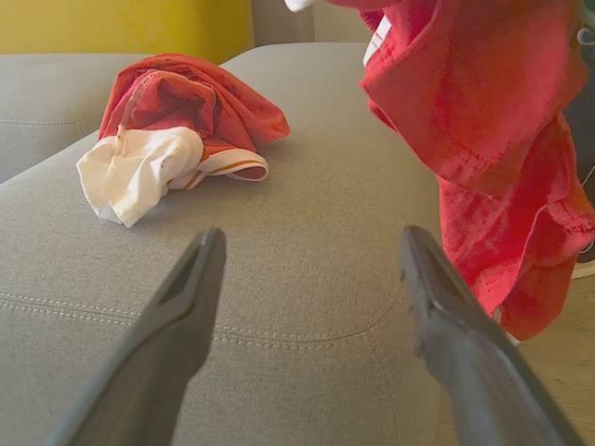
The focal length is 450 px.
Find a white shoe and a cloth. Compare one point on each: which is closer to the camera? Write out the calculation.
White shoe: at (589, 271), depth ≈ 88.8 cm
Cloth: at (186, 127), depth ≈ 46.5 cm
Compare the depths: 46.5 < 88.8
Closer to the camera: cloth
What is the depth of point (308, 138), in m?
0.579
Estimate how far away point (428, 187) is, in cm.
53.2
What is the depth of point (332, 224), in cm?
41.9
